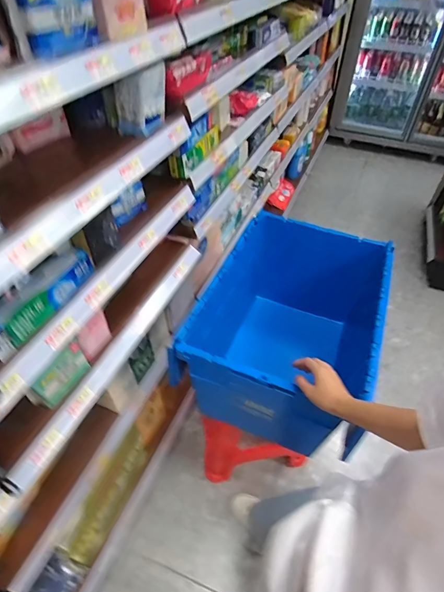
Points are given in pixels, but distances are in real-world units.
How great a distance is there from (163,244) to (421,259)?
79.42 inches

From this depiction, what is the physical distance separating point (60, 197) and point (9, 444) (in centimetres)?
52.4

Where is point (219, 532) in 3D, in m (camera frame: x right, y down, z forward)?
(-0.009, 0.853, 1.257)

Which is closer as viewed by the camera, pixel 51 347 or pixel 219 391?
pixel 51 347

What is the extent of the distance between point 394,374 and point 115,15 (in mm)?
1749

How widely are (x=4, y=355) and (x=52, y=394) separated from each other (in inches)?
7.20

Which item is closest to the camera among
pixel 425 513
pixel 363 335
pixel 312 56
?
pixel 425 513

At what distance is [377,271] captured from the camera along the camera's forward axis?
113.1 cm

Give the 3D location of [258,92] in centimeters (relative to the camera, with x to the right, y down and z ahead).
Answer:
(14.4, -78.2, 139.4)

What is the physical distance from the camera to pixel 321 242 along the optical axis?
1.131 meters

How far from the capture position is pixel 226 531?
4.124 ft

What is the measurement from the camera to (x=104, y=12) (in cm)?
58.3

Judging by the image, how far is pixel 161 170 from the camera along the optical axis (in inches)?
38.27

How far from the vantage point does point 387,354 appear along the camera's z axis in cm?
177.8

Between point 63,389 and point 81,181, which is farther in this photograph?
point 81,181

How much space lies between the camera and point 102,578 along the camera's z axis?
3.679ft

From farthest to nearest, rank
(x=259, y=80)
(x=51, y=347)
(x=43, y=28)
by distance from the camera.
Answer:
(x=259, y=80), (x=51, y=347), (x=43, y=28)

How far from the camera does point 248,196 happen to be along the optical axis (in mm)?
1747

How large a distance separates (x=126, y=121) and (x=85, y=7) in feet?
0.764

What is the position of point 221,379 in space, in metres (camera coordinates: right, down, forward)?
(0.000, 0.182, 0.770)

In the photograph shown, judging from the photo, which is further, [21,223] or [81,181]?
[81,181]

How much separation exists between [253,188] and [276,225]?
29.18 inches

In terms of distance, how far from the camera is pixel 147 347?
1.065 m
